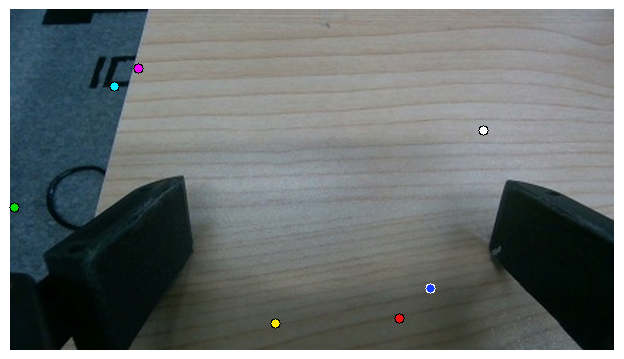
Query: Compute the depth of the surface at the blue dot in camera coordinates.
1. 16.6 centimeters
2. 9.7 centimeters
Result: 2. 9.7 centimeters
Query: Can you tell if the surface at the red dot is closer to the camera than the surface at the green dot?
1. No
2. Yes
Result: 2. Yes
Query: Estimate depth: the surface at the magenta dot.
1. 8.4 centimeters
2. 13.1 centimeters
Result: 2. 13.1 centimeters
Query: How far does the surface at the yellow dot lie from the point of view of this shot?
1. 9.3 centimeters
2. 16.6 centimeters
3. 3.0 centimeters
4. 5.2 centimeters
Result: 1. 9.3 centimeters
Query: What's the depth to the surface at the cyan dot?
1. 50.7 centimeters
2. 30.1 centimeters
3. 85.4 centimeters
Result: 3. 85.4 centimeters
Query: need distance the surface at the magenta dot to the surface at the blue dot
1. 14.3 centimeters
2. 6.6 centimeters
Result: 1. 14.3 centimeters
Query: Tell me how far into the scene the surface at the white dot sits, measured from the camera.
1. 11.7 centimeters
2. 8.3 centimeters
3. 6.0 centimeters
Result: 1. 11.7 centimeters
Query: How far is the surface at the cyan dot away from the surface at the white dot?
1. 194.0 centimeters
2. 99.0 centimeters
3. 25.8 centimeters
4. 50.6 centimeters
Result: 2. 99.0 centimeters
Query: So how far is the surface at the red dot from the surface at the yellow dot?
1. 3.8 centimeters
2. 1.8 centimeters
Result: 1. 3.8 centimeters
